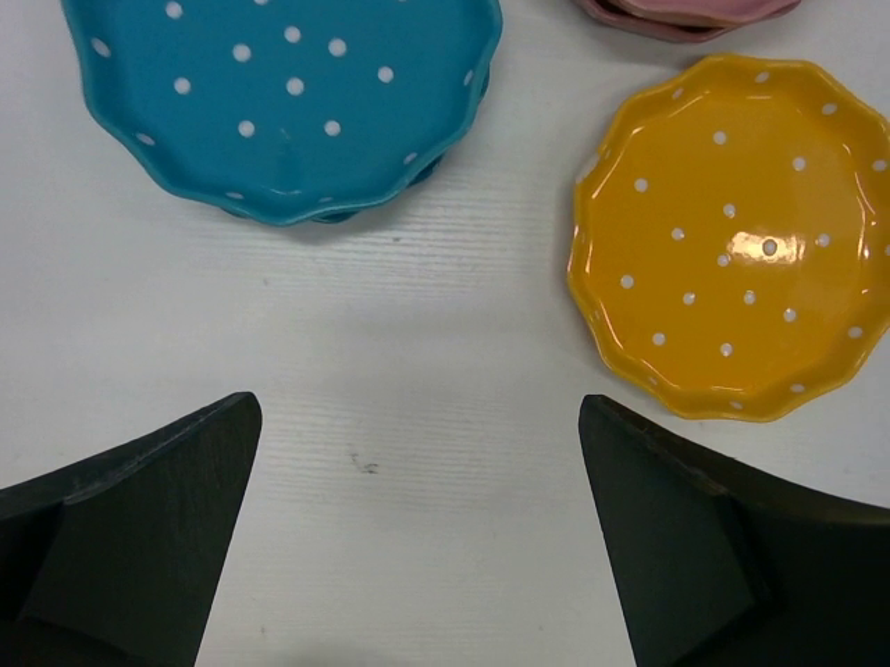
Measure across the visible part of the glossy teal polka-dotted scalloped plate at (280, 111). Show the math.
True span: about 17.3 cm
Edge pixels: (91, 112), (476, 112)
Apparent span = 476 - 91 = 385 px
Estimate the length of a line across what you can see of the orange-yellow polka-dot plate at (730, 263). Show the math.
True span: about 19.0 cm
Edge pixels: (729, 56), (729, 417)
Apparent span = 417 - 56 = 361 px
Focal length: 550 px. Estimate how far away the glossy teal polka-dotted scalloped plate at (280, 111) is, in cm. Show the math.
Distance = focal length * true span / apparent span = 550 * 17.3 / 385 = 24.7 cm
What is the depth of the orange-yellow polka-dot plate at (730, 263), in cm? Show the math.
Distance = focal length * true span / apparent span = 550 * 19.0 / 361 = 28.9 cm
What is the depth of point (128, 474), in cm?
8.9
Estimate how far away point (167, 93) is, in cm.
25.6
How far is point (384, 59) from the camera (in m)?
0.26
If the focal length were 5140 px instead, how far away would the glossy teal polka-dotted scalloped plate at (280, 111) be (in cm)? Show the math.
Distance = focal length * true span / apparent span = 5140 * 17.3 / 385 = 231.0 cm
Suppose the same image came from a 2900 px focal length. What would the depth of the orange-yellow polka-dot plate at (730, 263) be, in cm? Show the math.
Distance = focal length * true span / apparent span = 2900 * 19.0 / 361 = 152.6 cm
